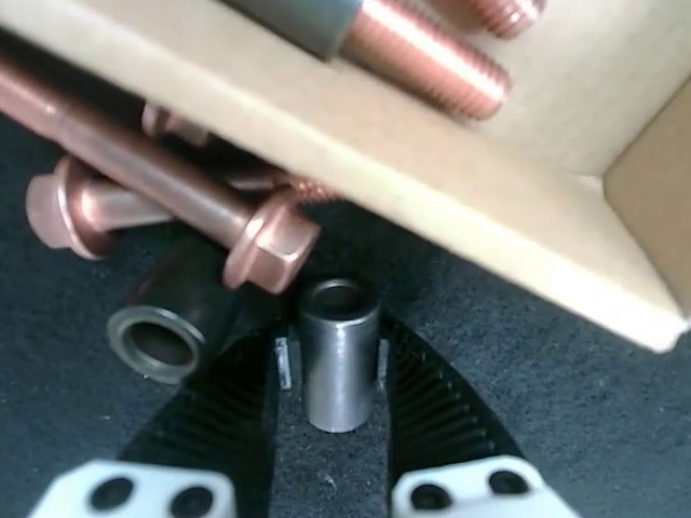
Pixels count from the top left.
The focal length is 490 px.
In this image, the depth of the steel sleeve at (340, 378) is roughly 12.1 cm.
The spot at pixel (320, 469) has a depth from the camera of 17.6 cm.
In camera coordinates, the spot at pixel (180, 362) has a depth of 12.2 cm.
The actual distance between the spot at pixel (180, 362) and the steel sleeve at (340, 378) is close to 4.0 cm.
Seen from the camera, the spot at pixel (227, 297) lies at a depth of 11.7 cm.
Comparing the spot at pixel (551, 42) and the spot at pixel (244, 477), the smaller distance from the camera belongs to the spot at pixel (244, 477).
